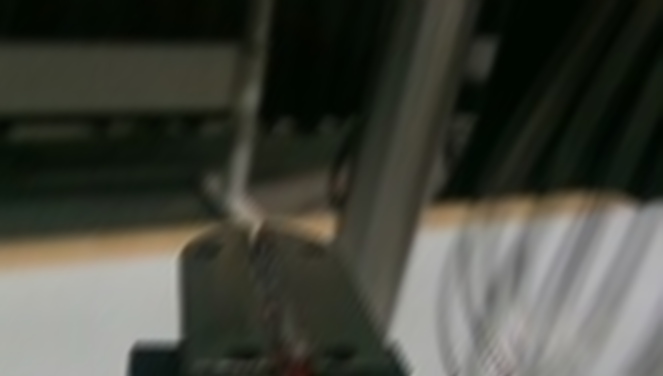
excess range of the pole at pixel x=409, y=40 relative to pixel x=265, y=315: 9.7 centimetres
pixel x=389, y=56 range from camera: 19.0 centimetres
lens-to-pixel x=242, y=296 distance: 9.3 centimetres
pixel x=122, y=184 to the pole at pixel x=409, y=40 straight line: 192.8 centimetres
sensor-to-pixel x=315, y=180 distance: 228.6 centimetres
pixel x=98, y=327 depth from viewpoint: 39.9 centimetres
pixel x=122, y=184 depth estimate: 203.9 centimetres
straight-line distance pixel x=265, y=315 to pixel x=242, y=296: 0.5 centimetres
